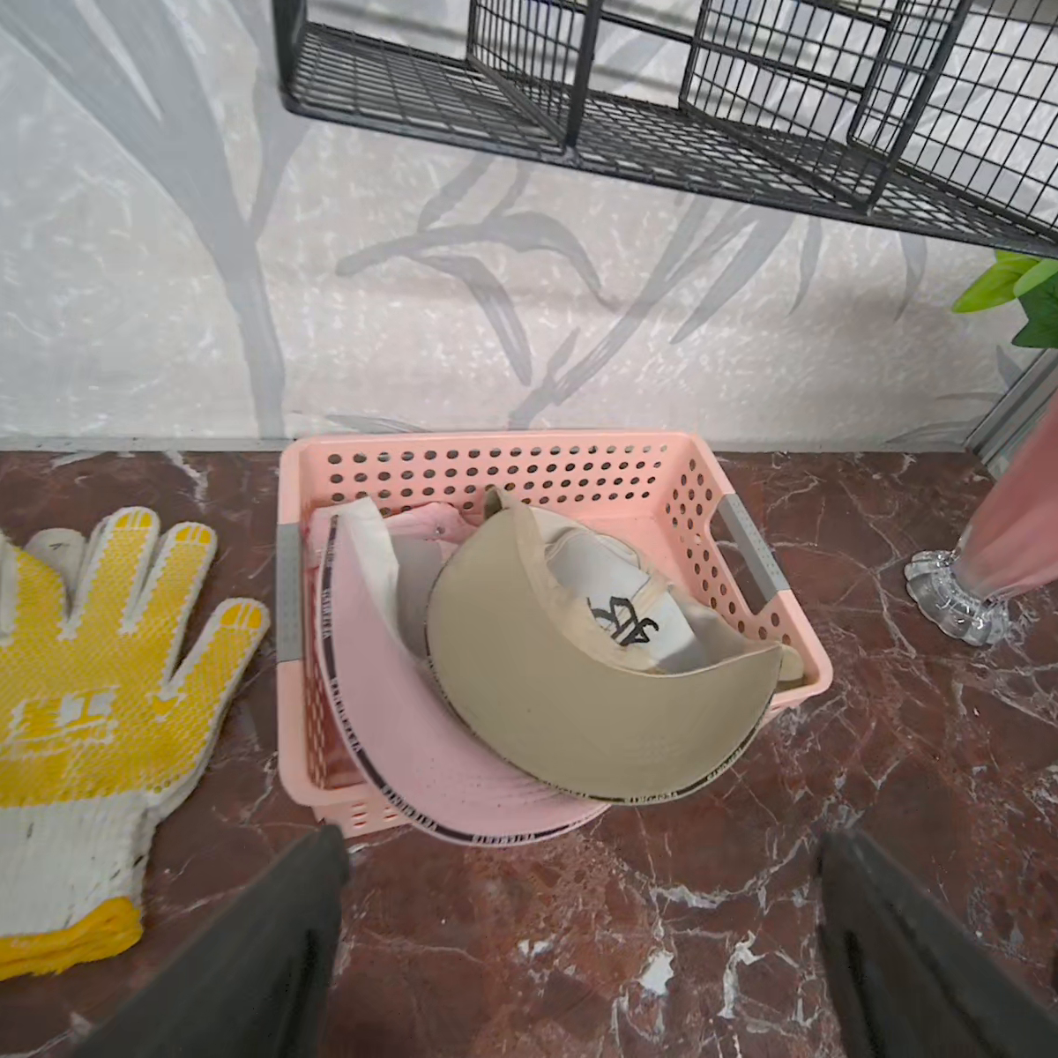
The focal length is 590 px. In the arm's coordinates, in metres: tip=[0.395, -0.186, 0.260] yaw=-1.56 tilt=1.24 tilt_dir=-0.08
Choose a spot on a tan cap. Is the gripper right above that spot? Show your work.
Tan cap: at (559, 704)
Going straight down, the gripper lands at: (448, 1039)
Gap right in the image ~ 0.027 m
Gap up in the image ~ 0.106 m
Image right, in the arm's axes = (cos(yaw), sin(yaw)) = (cos(-1.56), sin(-1.56)) = (0.011, -1.000)
Image up, in the arm's axes = (-sin(yaw), cos(yaw)) = (1.000, 0.011)
Move = gap right * image right + gap up * image up = 0.027 * (0.011, -1.000) + 0.106 * (1.000, 0.011) = (0.106, -0.026) m
Target = tip + move = (0.395, -0.186) + (0.106, -0.026) = (0.501, -0.212) m
Distance to move = sqrt(0.106**2 + (-0.026)**2) = 0.109 m
Lined up (within 0.02 m)? 0.109 >= 0.02, so no
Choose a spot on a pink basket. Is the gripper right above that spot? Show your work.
Pink basket: at (488, 445)
Going straight down, the gripper lands at: (448, 1039)
Gap right in the image ~ -0.022 m, after correcting for the viewing angle (in raw pixels, the point is right of the landing spot)
Gap up in the image ~ 0.289 m
Image right, in the arm's axes = (cos(yaw), sin(yaw)) = (cos(-1.56), sin(-1.56)) = (0.011, -1.000)
Image up, in the arm's axes = (-sin(yaw), cos(yaw)) = (1.000, 0.011)
Move = gap right * image right + gap up * image up = -0.022 * (0.011, -1.000) + 0.289 * (1.000, 0.011) = (0.289, 0.025) m
Target = tip + move = (0.395, -0.186) + (0.289, 0.025) = (0.684, -0.161) m
Distance to move = sqrt(0.289**2 + 0.025**2) = 0.290 m
Lined up (within 0.02 m)? 0.290 >= 0.02, so no
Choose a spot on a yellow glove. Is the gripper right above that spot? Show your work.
Yellow glove: at (64, 687)
Going straight down, the gripper lands at: (448, 1039)
Gap right in the image ~ -0.220 m
Gap up in the image ~ 0.129 m
Image right, in the arm's axes = (cos(yaw), sin(yaw)) = (cos(-1.56), sin(-1.56)) = (0.011, -1.000)
Image up, in the arm's axes = (-sin(yaw), cos(yaw)) = (1.000, 0.011)
Move = gap right * image right + gap up * image up = -0.220 * (0.011, -1.000) + 0.129 * (1.000, 0.011) = (0.127, 0.221) m
Target = tip + move = (0.395, -0.186) + (0.127, 0.221) = (0.522, 0.035) m
Distance to move = sqrt(0.127**2 + 0.221**2) = 0.255 m
Lined up (within 0.02 m)? 0.255 >= 0.02, so no
